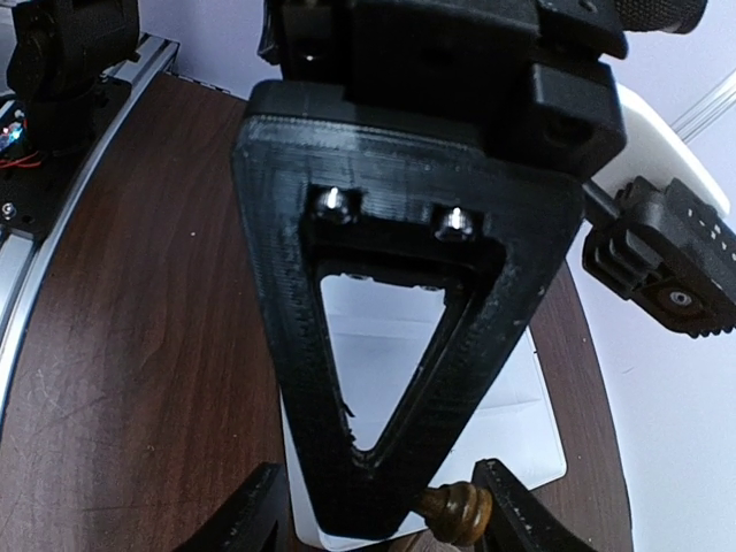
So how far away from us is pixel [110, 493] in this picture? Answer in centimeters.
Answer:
Depth: 16.9 centimeters.
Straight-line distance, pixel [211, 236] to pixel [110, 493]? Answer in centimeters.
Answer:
It's about 20.8 centimeters.
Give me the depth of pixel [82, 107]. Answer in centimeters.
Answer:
Its depth is about 22.3 centimeters.
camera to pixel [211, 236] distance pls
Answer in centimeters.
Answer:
It's 29.9 centimeters away.
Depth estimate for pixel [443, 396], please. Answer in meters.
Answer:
0.067 meters.
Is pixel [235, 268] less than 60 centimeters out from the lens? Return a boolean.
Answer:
True
